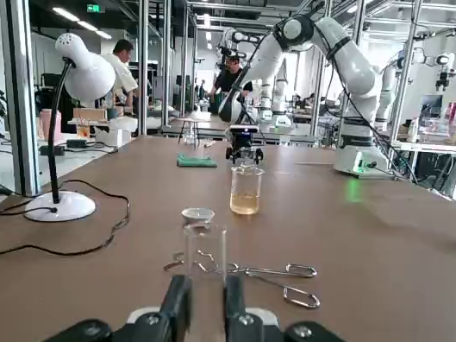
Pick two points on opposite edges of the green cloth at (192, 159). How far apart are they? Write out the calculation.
Actual span ≈ 14.5 cm
Endpoints: (177, 159), (214, 161)
Span in the image = √((214 − 177)² + (161 − 159)²) = 37 px
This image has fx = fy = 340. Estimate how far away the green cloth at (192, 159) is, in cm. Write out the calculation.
Distance from the camera = focal length × actual span ÷ span in the image = 340 × 14.5 ÷ 37 = 133.2 cm
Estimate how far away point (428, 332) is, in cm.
40.4
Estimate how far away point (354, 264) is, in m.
0.566
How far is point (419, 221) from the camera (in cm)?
80.1
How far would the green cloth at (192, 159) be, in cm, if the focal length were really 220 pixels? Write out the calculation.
Distance from the camera = focal length × actual span ÷ span in the image = 220 × 14.5 ÷ 37 = 86.2 cm
